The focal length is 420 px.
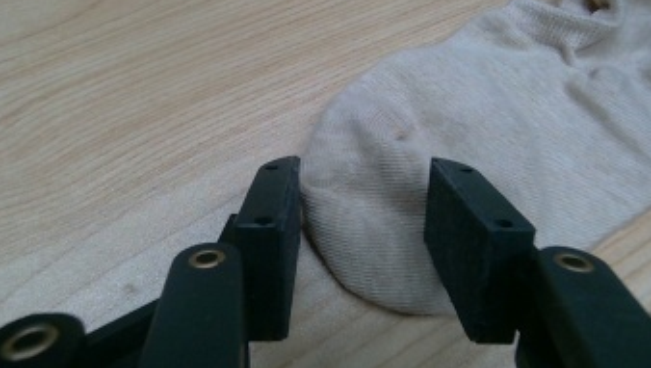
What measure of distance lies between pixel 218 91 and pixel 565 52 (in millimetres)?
122

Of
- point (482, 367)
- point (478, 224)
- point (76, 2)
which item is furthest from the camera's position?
point (76, 2)

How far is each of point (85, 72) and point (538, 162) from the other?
141 mm

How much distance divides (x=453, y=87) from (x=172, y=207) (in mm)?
84

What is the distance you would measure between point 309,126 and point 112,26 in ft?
0.269

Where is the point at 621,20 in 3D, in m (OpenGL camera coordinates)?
(0.108, 0.060, -0.150)

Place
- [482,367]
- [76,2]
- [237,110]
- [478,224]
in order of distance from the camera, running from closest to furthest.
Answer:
[478,224] → [482,367] → [237,110] → [76,2]

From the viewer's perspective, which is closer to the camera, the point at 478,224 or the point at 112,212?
the point at 478,224

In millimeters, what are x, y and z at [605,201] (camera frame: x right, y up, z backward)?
(82, -5, -122)

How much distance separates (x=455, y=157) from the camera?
0.104 metres

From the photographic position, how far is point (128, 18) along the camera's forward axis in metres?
0.148

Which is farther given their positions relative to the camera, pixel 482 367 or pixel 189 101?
pixel 189 101

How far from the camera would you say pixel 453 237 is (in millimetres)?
81

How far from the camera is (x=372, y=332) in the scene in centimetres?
10.1

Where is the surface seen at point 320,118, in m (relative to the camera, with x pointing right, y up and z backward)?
(-0.001, 0.020, -0.124)

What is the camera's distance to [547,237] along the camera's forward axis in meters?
0.099

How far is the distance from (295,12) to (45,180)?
10.0 cm

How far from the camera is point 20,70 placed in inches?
5.26

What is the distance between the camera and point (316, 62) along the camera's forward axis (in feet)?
0.467

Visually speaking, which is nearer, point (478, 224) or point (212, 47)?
point (478, 224)

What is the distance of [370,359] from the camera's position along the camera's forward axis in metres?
0.098

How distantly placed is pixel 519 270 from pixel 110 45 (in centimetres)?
14.2

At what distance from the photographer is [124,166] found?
0.119 metres
